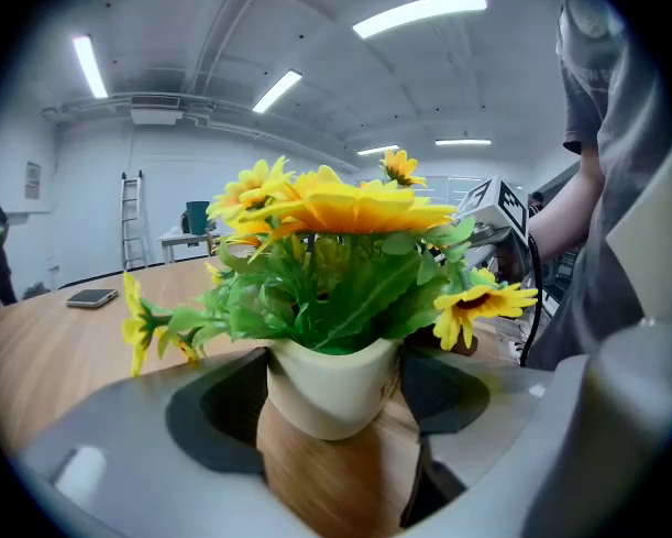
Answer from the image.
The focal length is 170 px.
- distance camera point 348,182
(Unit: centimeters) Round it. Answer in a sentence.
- From where the picture was taken, point 348,182 is about 579cm away.
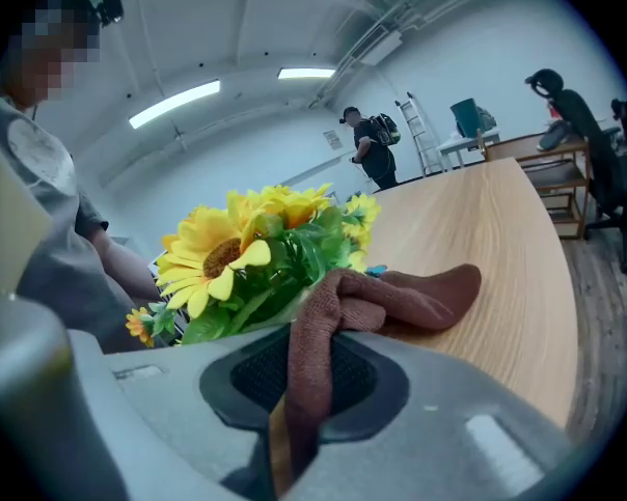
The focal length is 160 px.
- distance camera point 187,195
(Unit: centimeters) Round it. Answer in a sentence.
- From where the picture was taken, point 187,195 is about 232cm away.
